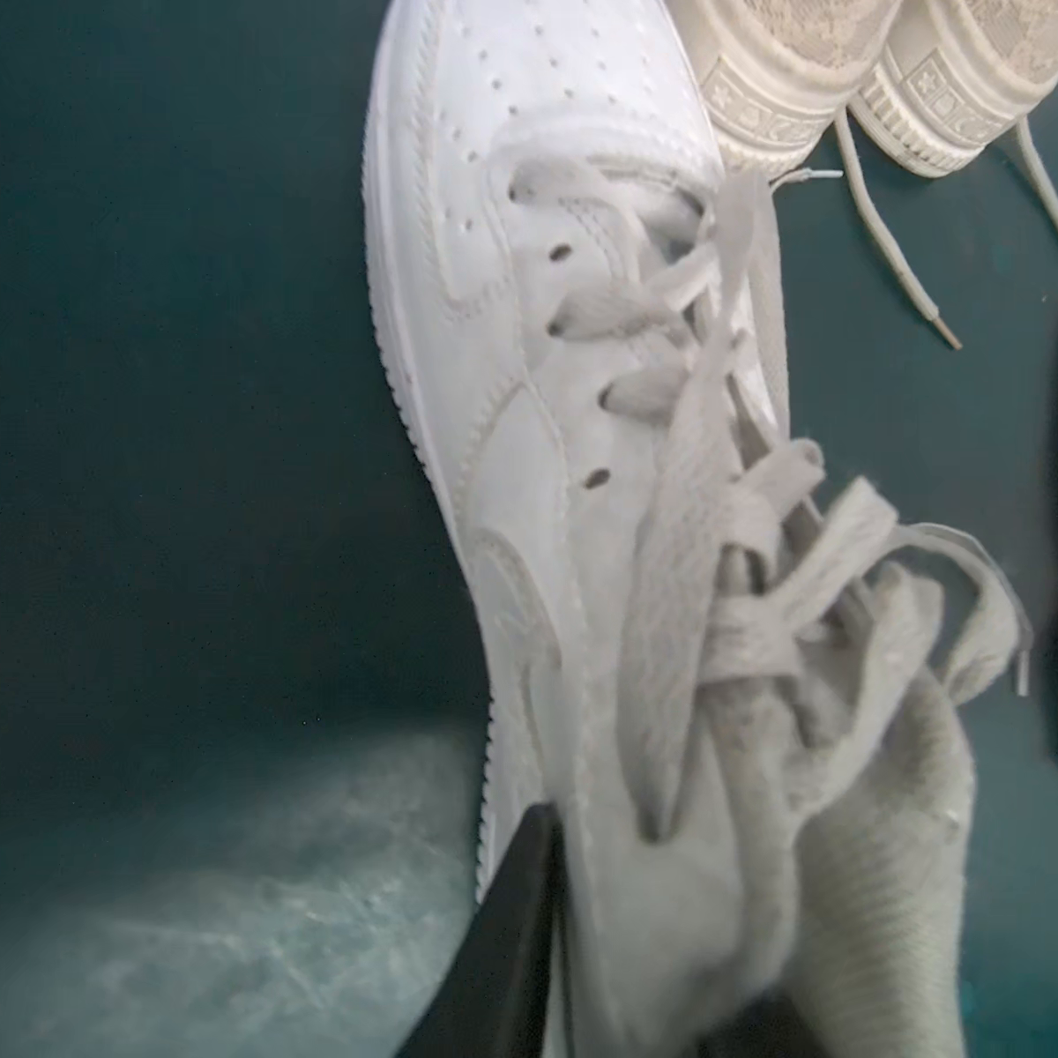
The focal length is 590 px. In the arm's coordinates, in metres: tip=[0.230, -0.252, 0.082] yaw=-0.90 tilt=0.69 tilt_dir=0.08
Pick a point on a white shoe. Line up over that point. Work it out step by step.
White shoe: at (783, 56)
Where the gripper would land: (506, 740)
Offset right in the picture ≈ 0.056 m
Offset up in the picture ≈ 0.164 m
Picture right, in the arm's axes = (cos(yaw), sin(yaw)) = (cos(-0.90), sin(-0.90)) = (0.622, -0.783)
Picture up, in the arm's axes = (-sin(yaw), cos(yaw)) = (0.783, 0.622)
Move = offset right * picture right + offset up * picture up = 0.056 * (0.622, -0.783) + 0.164 * (0.783, 0.622) = (0.163, 0.058) m
Goal = tip + move = (0.230, -0.252) + (0.163, 0.058) = (0.393, -0.194) m
Length of the move = sqrt(0.163^2 + 0.058^2) = 0.173 m
Lined up before moving (within 0.02 m)? 0.173 >= 0.02, so no
